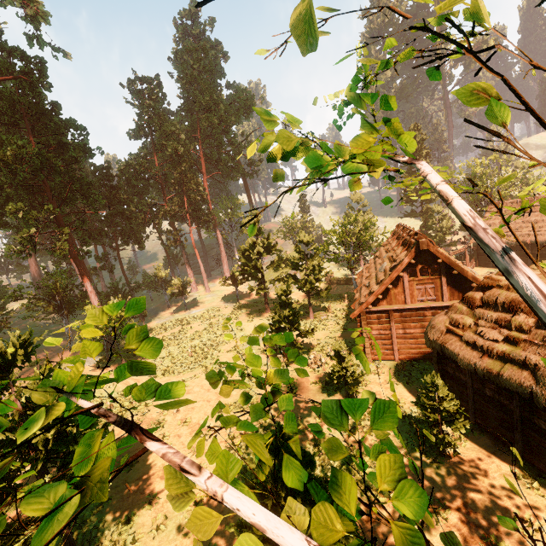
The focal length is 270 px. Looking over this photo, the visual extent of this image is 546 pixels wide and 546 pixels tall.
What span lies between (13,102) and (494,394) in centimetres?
4251

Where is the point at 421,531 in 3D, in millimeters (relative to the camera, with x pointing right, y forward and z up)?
(1574, 2887, -2729)

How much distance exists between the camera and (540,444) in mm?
9656

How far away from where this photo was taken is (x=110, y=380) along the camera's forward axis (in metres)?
2.20

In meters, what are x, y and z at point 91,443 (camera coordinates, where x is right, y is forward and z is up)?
(-1.39, 2.10, -1.31)

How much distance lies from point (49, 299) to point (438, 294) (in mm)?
35986

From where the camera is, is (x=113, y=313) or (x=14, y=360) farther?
(x=14, y=360)

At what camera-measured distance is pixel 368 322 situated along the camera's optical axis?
59.9 ft

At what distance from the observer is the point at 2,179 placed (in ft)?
79.8

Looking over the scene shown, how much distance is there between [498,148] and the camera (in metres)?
68.6

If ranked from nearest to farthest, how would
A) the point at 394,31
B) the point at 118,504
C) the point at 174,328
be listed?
1. the point at 118,504
2. the point at 174,328
3. the point at 394,31

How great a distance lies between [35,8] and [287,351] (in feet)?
122

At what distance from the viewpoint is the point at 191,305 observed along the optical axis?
4297 centimetres

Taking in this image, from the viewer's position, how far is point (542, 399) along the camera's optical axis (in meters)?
8.63

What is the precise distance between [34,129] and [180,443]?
33.4 meters

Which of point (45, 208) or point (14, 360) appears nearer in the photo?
point (14, 360)

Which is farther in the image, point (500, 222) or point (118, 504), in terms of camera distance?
point (500, 222)

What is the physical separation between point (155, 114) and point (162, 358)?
40.8 m

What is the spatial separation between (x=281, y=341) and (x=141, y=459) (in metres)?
15.4

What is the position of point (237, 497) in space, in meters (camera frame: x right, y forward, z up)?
(-0.21, 1.65, -1.36)

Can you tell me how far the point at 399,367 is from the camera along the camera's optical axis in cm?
1703

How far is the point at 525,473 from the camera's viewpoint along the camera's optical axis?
9.92m

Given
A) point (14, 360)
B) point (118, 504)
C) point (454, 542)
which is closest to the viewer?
point (454, 542)
